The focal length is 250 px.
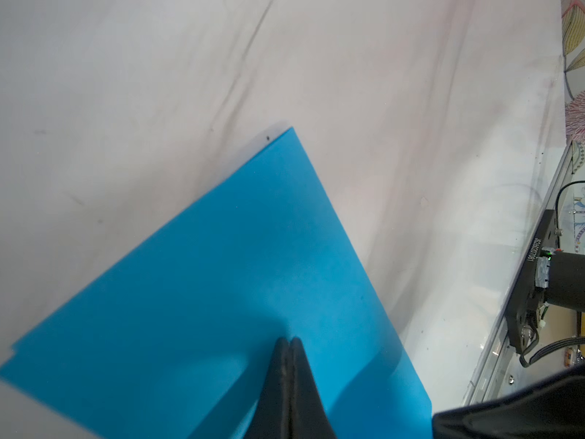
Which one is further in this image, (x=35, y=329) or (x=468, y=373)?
(x=468, y=373)

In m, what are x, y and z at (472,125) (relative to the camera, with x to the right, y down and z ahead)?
(0.141, -0.069, 0.193)

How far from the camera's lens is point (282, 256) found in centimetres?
9.6

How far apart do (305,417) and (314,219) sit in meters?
0.06

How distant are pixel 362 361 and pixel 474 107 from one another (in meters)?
0.20

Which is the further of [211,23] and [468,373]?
[468,373]

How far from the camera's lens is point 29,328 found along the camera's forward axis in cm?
5.6

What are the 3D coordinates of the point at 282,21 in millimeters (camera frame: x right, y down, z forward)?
(-4, -67, 87)

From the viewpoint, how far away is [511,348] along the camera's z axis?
0.968 feet

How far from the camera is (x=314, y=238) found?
10.5 centimetres

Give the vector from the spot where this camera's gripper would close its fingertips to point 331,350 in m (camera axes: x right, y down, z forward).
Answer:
(0.021, 0.008, 0.021)

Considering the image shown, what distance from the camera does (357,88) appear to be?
0.372 ft

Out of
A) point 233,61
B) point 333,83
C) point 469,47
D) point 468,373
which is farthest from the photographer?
point 468,373

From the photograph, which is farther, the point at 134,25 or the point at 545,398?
the point at 545,398

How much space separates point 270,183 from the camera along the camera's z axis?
3.54 inches

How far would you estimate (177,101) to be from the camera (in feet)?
0.23

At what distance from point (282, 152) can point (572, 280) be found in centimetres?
38.7

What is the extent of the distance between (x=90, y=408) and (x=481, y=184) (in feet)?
0.89

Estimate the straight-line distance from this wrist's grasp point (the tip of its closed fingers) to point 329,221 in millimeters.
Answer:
53

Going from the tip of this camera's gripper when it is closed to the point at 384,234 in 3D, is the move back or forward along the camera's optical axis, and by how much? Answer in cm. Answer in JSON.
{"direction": "forward", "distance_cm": 3.9}

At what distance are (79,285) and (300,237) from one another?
0.07 m

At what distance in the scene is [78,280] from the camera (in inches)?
2.39

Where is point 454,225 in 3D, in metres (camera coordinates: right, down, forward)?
(0.120, 0.004, 0.185)

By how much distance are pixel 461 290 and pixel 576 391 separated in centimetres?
9.6

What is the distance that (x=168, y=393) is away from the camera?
7.5 cm

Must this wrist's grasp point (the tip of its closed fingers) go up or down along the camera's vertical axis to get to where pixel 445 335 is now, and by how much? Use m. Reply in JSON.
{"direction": "down", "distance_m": 0.033}

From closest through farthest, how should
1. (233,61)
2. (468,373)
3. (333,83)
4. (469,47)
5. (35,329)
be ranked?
(35,329) < (233,61) < (333,83) < (469,47) < (468,373)
